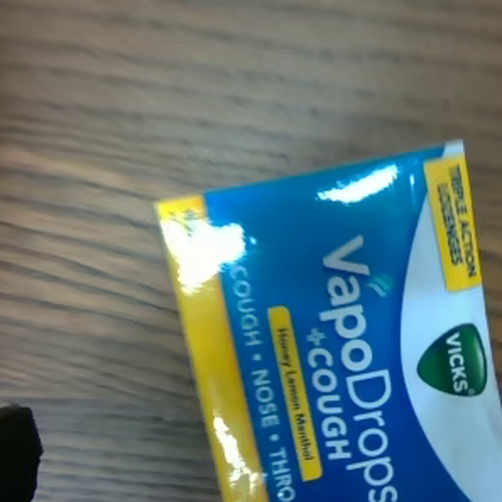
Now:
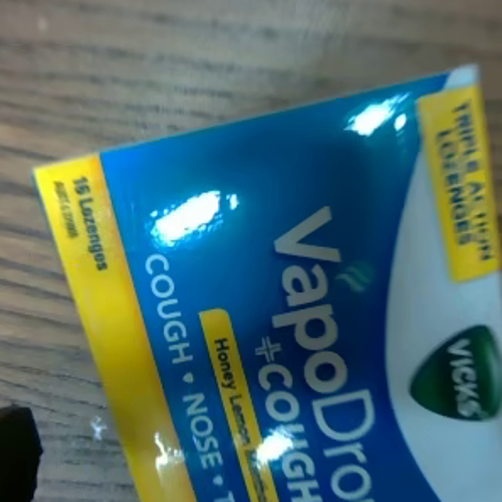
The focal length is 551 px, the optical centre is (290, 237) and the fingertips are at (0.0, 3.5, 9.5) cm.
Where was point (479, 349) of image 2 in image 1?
[467, 340]
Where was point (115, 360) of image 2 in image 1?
[204, 342]
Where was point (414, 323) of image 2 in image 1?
[421, 320]
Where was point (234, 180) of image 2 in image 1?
[295, 215]
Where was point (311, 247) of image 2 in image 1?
[349, 263]
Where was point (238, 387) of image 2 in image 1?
[293, 365]
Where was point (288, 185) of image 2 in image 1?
[333, 220]
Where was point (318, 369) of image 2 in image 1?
[351, 352]
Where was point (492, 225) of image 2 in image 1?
[476, 252]
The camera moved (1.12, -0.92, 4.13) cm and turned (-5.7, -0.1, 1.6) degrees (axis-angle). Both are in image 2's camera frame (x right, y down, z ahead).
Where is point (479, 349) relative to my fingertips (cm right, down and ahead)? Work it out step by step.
In image 1: (467, 340)
Lens distortion: small
Corrected for the turn = (467, 340) rotated by (5.7, 0.1, -1.6) degrees = (468, 279)
Parallax in y = 279 - 349 = -70 px
Pixels from centre = 279 - 237 = 42 px
Depth = (focal length · move down - pixels from centre · move ahead) / parallax = (551 · (-0.92) - 42 · 4.13) / (-70) = (-506.92 - 173.46) / (-70) = -680.38 / (-70) = 9.7 cm
Right of the camera = (x - centre x) · depth / focal length = (479 - 290) · 9.7 / 551 = 3.3 cm
Down from the camera = (y - centre y) · depth / focal length = (349 - 237) · 9.7 / 551 = 2.0 cm
From the fingertips = (right, down, depth) - fingertips = (3.3, 2.0, 9.7) - (0.0, 3.5, 9.5) = (3.3, -1.5, 0.2) cm
Is that point where the fingertips would close? maybe
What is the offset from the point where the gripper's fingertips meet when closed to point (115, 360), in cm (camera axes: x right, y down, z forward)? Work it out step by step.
In image 1: (204, 342)
Lens distortion: small
Corrected for the turn = (204, 342) rotated by (5.7, 0.1, -1.6) degrees = (208, 288)
Parallax in x = 208 - 115 = 93 px
Pixels from centre = 208 - 290 = -82 px
Depth = (focal length · move right - pixels from centre · move ahead) / parallax = (551 · 1.12 - (-82) · 4.13) / 93 = (617.12 - (-338.66)) / 93 = 955.78 / 93 = 10.3 cm
Right of the camera = (x - centre x) · depth / focal length = (115 - 290) · 10.3 / 551 = -3.3 cm
Down from the camera = (y - centre y) · depth / focal length = (360 - 237) · 10.3 / 551 = 2.3 cm
From the fingertips = (right, down, depth) - fingertips = (-3.3, 2.3, 10.3) - (0.0, 3.5, 9.5) = (-3.3, -1.2, 0.8) cm
Is that point where the fingertips would close? maybe
